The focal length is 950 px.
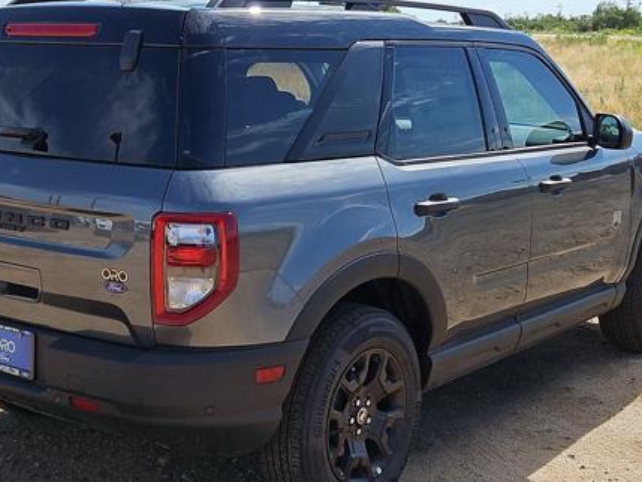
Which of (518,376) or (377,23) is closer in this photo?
(377,23)

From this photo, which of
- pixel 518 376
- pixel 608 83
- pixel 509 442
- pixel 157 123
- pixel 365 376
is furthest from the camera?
pixel 608 83

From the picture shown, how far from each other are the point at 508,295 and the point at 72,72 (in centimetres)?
221

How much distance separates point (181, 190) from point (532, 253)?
209 cm

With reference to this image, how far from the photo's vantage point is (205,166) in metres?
3.07

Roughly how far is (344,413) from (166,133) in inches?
50.4

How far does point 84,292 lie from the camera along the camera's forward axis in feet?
10.3

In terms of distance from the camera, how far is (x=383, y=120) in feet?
12.4

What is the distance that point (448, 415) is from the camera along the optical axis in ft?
15.9

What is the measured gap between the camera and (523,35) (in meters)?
4.85

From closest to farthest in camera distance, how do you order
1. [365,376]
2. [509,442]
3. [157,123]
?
[157,123] < [365,376] < [509,442]

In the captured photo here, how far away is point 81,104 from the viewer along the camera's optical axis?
3257 millimetres

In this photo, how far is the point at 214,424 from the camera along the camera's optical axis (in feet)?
10.3

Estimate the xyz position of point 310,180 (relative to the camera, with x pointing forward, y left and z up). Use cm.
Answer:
(334, 4, 21)

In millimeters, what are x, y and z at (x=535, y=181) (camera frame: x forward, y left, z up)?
(4487, -997, 277)

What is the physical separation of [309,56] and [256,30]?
28cm

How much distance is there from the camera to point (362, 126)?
3.67 metres

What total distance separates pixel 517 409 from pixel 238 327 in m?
2.38

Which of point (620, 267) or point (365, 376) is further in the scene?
point (620, 267)

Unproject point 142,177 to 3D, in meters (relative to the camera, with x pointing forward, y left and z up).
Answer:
(3.04, 0.57, 0.20)

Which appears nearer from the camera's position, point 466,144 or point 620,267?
point 466,144

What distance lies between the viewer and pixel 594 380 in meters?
5.46

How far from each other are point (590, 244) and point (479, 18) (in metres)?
1.30
